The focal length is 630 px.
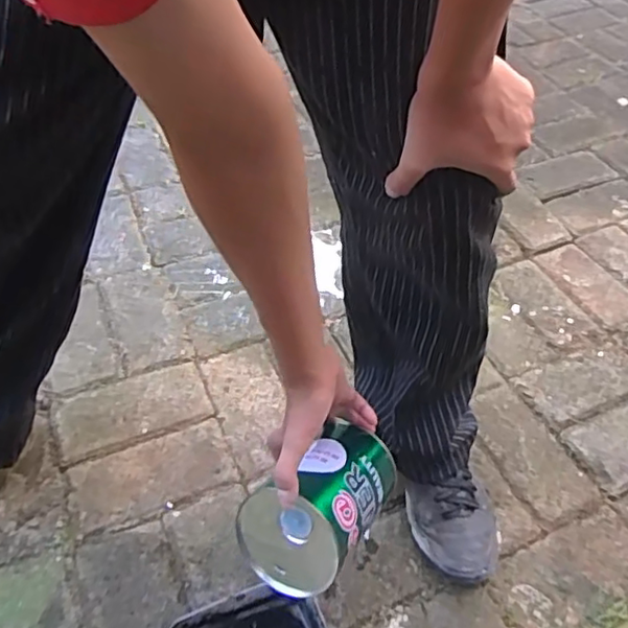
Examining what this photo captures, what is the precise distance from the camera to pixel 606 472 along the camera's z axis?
0.86m

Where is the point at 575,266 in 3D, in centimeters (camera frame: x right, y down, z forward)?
(48.1, -8.9, 116.5)

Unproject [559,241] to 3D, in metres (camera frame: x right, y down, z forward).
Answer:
(0.467, -0.139, 1.201)

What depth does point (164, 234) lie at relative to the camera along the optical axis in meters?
1.14

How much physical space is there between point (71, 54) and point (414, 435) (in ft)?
1.74

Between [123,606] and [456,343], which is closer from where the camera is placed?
[456,343]

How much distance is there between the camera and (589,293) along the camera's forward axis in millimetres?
1115

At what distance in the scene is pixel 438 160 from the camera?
466mm

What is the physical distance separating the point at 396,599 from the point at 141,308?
57.4 cm

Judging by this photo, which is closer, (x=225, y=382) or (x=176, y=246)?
(x=225, y=382)

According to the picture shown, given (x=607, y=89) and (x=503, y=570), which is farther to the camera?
(x=607, y=89)

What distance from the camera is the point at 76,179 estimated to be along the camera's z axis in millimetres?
585

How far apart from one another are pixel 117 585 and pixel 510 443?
0.54m

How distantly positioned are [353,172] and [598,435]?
0.58 meters

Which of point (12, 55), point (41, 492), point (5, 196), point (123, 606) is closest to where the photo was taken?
point (12, 55)

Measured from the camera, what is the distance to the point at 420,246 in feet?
1.79

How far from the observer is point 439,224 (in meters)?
0.51

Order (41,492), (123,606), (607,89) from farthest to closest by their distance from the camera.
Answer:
(607,89)
(41,492)
(123,606)

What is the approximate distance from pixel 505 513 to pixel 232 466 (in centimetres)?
35.7

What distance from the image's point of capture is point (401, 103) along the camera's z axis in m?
0.47

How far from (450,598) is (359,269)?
0.40 m

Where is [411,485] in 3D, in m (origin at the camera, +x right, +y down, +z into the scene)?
(0.119, 0.208, 0.791)

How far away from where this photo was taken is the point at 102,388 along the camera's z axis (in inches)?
36.10
